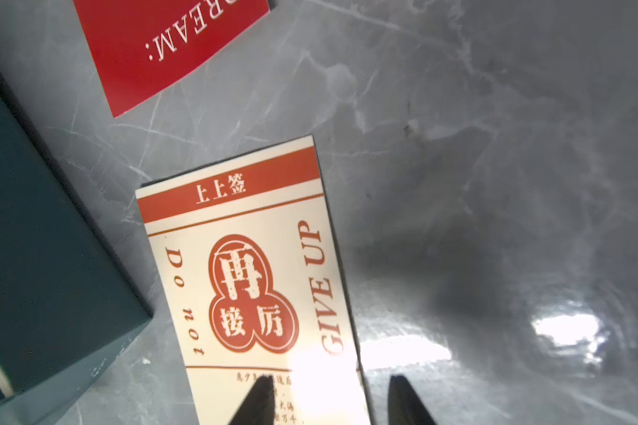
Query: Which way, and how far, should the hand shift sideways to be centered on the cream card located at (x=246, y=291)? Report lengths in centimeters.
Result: Roughly 3.3 cm to the left.
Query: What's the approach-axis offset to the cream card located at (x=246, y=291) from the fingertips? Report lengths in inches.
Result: 2.1 in in the pointing direction.
